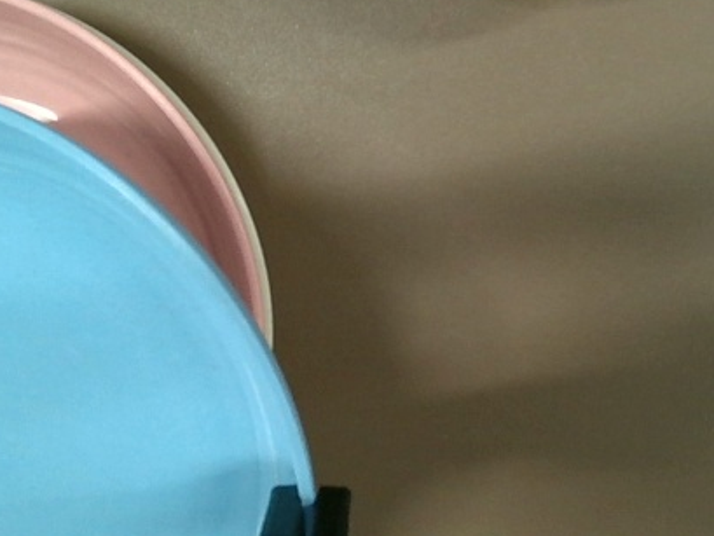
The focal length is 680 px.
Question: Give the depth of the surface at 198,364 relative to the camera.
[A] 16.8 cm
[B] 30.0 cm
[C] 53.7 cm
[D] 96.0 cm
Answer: A

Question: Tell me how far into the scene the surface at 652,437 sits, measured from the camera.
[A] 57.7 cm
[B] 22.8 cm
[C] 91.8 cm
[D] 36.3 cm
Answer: B

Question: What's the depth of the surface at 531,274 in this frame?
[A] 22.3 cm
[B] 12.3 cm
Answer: A

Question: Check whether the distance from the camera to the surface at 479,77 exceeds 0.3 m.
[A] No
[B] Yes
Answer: A

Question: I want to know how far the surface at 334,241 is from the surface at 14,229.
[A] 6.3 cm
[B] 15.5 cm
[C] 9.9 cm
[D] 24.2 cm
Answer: C

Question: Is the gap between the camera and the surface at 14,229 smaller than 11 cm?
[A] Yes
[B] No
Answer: B

